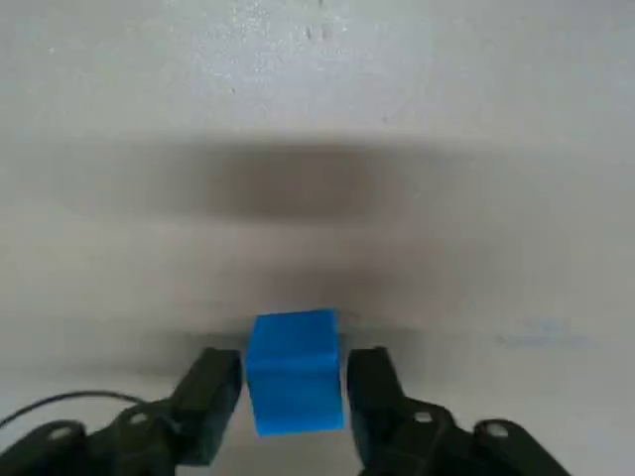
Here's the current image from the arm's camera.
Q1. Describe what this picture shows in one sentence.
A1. A blue block sits between the two black fingers of a gripper, against a plain, pale surface with blurry shadows.

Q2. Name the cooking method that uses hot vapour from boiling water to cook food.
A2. Steaming

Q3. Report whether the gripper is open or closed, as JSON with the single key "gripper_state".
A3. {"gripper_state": "open"}

Q4. Tell me: the surface at 612,73 or the surface at 33,373, which is nearer the camera?
A4. surface at 612,73

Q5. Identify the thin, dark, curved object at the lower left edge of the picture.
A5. It looks like a black cable or wire.

